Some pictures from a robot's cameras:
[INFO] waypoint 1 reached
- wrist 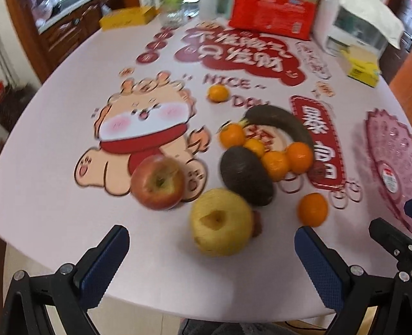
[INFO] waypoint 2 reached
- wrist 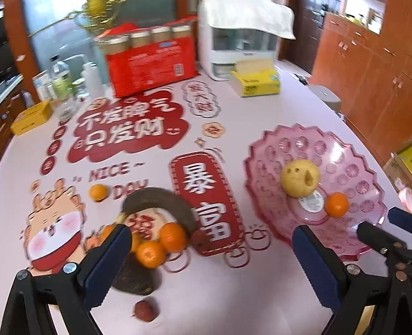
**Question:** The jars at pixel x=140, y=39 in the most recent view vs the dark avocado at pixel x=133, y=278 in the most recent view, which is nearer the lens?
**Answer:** That would be the dark avocado.

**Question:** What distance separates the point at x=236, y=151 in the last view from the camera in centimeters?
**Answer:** 40.9 cm.

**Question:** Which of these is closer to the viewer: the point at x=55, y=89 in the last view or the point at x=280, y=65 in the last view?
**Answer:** It's the point at x=55, y=89 in the last view.

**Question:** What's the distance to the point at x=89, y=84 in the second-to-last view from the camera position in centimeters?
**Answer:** About 35.8 cm from the camera.

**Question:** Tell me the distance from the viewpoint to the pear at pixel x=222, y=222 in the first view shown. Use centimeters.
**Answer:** 18.3 cm.

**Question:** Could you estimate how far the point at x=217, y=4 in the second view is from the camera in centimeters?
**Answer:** Depth: 41.4 cm.

